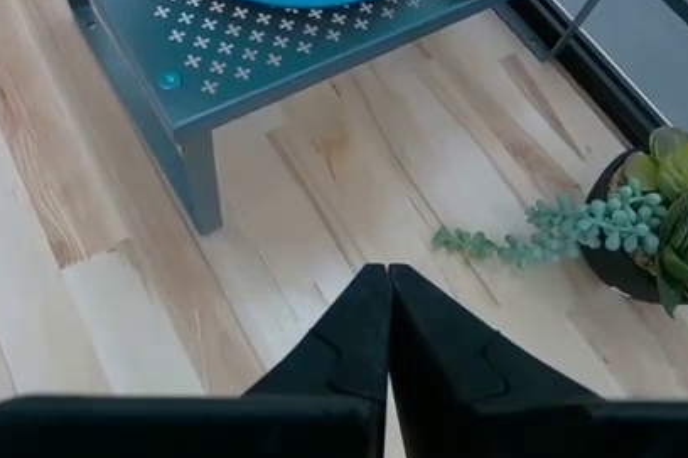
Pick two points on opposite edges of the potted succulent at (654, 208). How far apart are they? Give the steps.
Real span ≈ 10.8 cm
Edges: (629, 295), (677, 130)
Span in pixels = √((677 − 629)² + (295 − 130)²) = 172 px
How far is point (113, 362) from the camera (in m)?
0.310
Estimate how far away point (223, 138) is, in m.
0.383
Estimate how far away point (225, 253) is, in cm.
34.7
